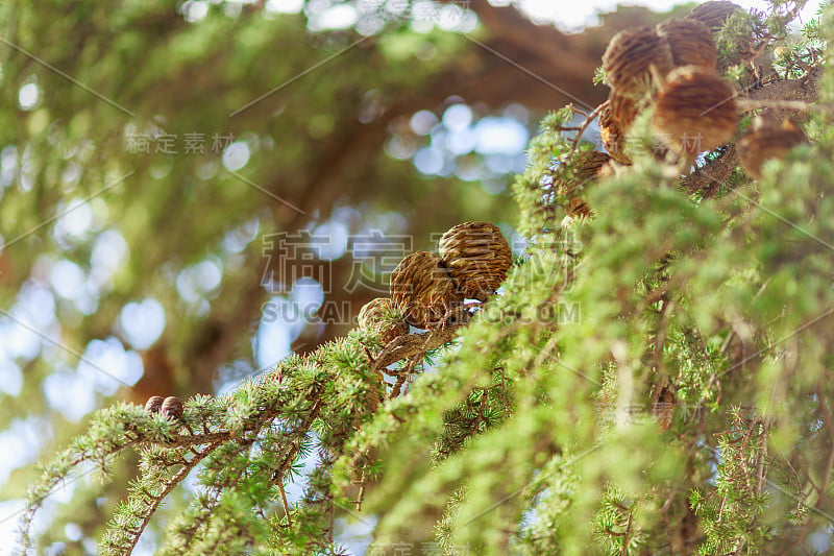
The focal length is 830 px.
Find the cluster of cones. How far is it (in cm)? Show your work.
Position in the image: (440, 281)
Edge pixels: (363, 329), (506, 239)
Span in the image = √((506 − 363)² + (329 − 239)²) = 169 px
Physical span ≈ 14.0 cm
Depth = focal length × physical span ÷ span in the image = 830 × 14.0 ÷ 169 = 68.8 cm
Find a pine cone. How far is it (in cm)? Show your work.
Position in the image: (695, 111)
Edge pixels: (694, 66), (696, 152)
Span in the image = √((696 − 694)² + (152 − 66)²) = 86 px
Physical span ≈ 5.6 cm
Depth = focal length × physical span ÷ span in the image = 830 × 5.6 ÷ 86 = 54.0 cm
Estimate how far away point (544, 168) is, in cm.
60.8
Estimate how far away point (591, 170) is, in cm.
61.6
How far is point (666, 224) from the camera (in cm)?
46.7
